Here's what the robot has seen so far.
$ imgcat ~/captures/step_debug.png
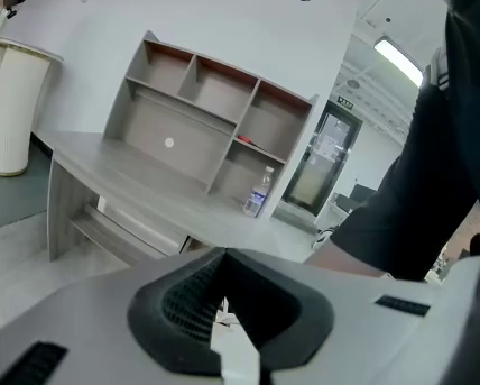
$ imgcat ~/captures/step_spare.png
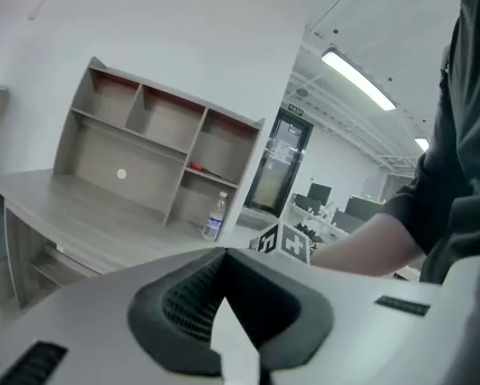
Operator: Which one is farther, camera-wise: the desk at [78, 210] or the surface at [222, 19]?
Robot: The surface at [222, 19] is further away.
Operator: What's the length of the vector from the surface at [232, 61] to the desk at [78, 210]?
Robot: About 0.943 m apart.
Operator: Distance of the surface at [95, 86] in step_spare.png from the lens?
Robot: I'd estimate 0.548 m.
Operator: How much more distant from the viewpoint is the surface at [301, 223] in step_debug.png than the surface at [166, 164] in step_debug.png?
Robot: I'd say 2.846 m.
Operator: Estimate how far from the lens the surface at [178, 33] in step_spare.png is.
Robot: Approximately 0.600 m.
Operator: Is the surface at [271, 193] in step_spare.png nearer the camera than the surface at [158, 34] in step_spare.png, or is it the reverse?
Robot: That's the surface at [158, 34] in step_spare.png.
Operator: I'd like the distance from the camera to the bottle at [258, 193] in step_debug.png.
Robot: The bottle at [258, 193] in step_debug.png sits about 0.699 m away.
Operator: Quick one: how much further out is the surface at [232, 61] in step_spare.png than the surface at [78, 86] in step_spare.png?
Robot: It's 0.248 m deeper.
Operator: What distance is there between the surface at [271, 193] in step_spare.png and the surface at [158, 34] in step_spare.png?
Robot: Estimated: 3.720 m.
